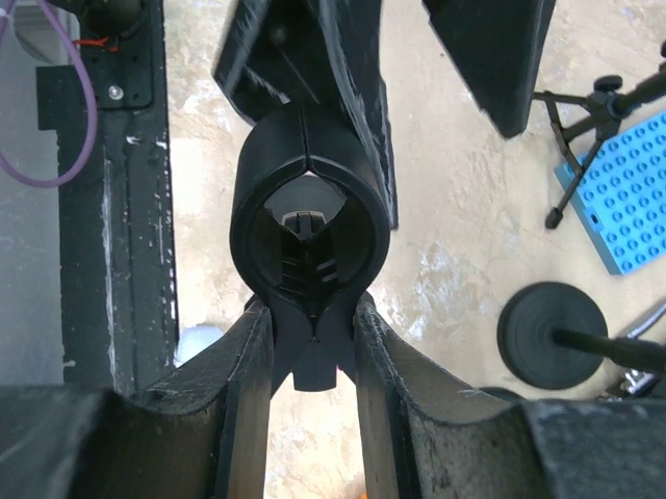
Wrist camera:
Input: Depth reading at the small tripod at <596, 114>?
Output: 399mm
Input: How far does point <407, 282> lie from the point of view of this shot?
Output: 465mm
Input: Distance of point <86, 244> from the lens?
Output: 441mm
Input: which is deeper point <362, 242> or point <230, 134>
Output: point <230, 134>
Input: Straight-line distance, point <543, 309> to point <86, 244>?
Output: 461mm
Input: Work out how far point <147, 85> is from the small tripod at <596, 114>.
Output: 424mm
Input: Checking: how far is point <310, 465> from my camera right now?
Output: 448mm
